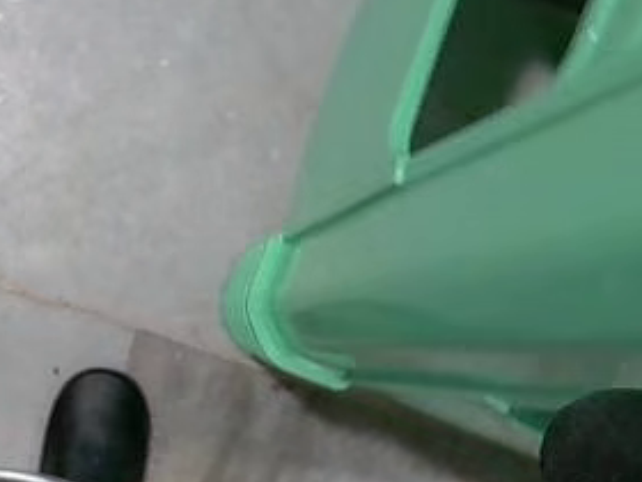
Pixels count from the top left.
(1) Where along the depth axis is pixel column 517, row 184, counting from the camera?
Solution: Pixel column 517, row 184 sits about 28.0 cm away.
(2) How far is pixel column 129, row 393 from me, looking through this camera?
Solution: About 60.2 cm.
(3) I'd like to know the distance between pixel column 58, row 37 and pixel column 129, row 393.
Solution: I'd say 24.3 cm.
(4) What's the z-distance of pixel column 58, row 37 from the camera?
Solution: I'd estimate 62.3 cm.
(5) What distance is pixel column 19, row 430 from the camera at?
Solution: Looks like 59.7 cm.
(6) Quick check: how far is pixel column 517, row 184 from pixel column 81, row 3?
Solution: Around 43.4 cm.
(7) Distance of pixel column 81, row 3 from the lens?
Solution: 62.8 cm or so.
